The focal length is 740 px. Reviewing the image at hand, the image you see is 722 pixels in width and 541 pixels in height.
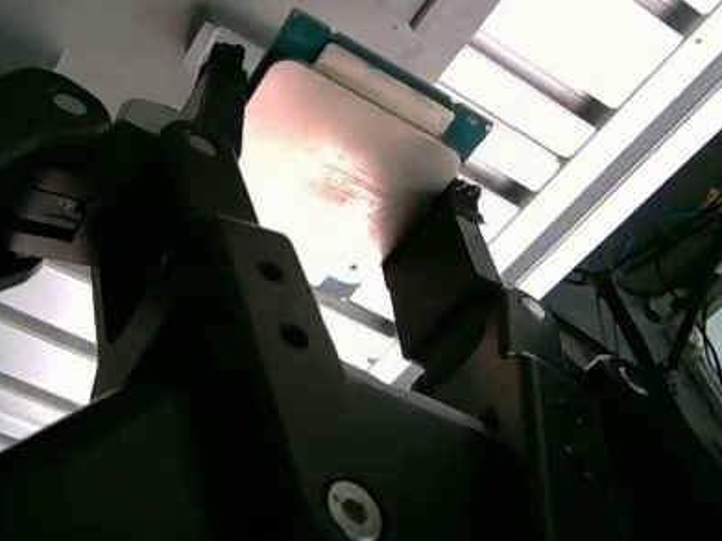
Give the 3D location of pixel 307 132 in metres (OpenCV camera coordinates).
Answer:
(-0.010, -0.026, 0.135)

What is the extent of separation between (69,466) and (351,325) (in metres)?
0.253

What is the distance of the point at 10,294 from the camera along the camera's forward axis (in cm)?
29.3

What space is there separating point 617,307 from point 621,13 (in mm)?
1063

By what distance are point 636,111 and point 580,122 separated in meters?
0.019

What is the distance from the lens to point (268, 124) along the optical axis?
133 millimetres

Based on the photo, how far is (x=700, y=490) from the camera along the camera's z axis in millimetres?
99

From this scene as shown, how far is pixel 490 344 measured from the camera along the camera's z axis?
0.115m

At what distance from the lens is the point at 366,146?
0.138 m

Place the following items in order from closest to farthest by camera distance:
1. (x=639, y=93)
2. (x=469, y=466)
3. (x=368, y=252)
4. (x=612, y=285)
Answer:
(x=469, y=466)
(x=368, y=252)
(x=639, y=93)
(x=612, y=285)

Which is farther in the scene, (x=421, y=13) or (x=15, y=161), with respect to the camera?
(x=421, y=13)

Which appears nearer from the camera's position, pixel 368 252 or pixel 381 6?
pixel 368 252

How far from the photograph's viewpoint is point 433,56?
23.4 cm

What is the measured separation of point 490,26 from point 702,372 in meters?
1.038

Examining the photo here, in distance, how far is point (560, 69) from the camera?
24.9 cm

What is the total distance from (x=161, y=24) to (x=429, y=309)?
13.9cm

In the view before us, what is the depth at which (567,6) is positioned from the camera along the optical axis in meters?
0.235

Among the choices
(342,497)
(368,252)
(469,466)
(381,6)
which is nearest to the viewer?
(342,497)

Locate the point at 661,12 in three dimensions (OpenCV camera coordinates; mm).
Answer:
(97, -83, 240)

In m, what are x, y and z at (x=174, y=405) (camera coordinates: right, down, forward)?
(-0.019, 0.014, 0.074)

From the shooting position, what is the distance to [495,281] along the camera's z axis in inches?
5.12

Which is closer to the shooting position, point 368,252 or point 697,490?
point 697,490

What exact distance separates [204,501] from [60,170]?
5.4 cm
